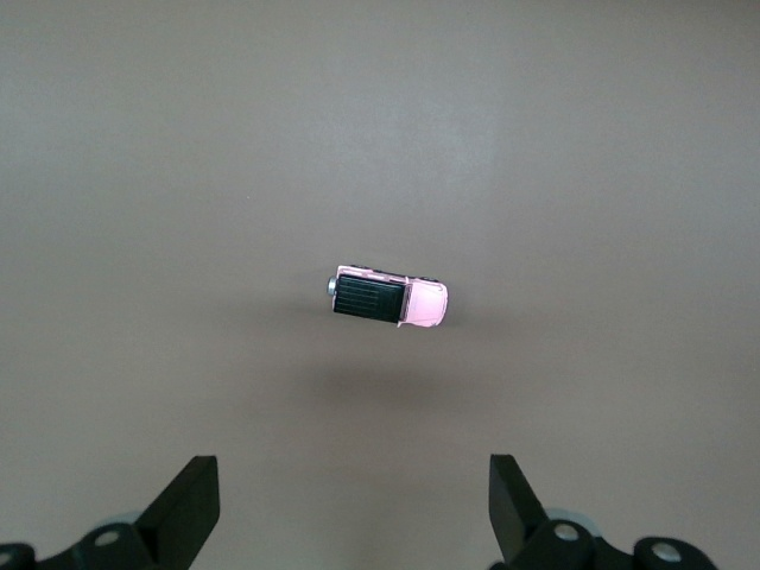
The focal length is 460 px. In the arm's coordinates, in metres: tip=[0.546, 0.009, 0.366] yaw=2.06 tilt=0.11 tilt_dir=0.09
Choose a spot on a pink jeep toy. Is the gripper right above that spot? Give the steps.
Pink jeep toy: at (371, 293)
Where the gripper would land: (386, 294)
Error right in the picture ≈ -0.015 m
Error up in the picture ≈ 0.001 m
Picture right, in the arm's axes = (cos(yaw), sin(yaw)) = (cos(2.06), sin(2.06)) = (-0.470, 0.883)
Picture up, in the arm's axes = (-sin(yaw), cos(yaw)) = (-0.883, -0.470)
Move = error right × picture right + error up × picture up = -0.015 × (-0.470, 0.883) + 0.001 × (-0.883, -0.470) = (0.006, -0.014) m
Target = tip + move = (0.546, 0.009) + (0.006, -0.014) = (0.552, -0.005) m
Distance to move = √(0.006² + (-0.014)²) = 0.015 m
Lined up (within 0.02 m)? 0.015 < 0.02, so yes
